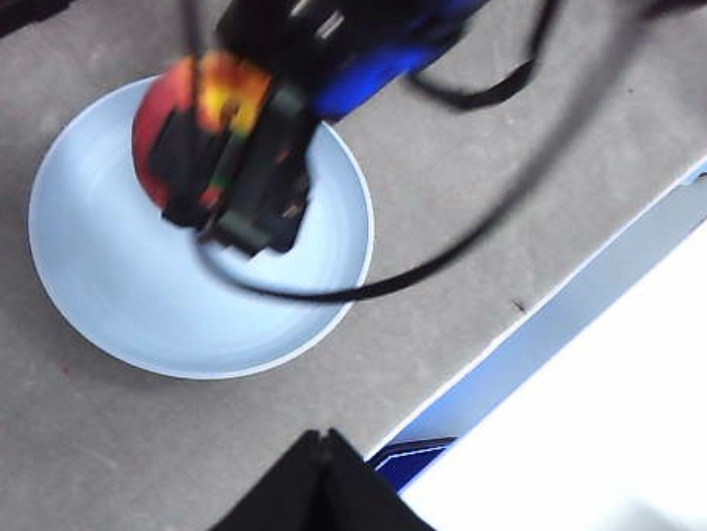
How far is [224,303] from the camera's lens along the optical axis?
0.420 m

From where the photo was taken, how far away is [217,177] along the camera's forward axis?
28.6 cm

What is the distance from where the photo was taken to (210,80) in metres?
0.288

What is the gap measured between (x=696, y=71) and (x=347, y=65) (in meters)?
0.409

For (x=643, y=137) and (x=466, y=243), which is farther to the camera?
(x=643, y=137)

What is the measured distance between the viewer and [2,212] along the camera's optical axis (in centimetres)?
42.1

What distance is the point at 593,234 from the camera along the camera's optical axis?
49.5 cm

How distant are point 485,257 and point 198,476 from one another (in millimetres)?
228

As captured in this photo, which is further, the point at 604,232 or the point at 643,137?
the point at 643,137

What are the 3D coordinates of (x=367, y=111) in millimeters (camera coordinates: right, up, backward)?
(9, 106, -500)

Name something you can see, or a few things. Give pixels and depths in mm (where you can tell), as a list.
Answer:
- plate (123, 293): 409 mm
- apple (165, 111)

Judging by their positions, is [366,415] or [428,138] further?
[428,138]

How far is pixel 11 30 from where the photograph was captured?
46.7 centimetres

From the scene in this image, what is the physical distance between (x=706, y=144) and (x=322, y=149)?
291mm

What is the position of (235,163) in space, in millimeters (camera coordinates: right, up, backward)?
(-47, 41, -286)

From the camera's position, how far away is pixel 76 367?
1.293 feet

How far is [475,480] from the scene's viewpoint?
0.415m
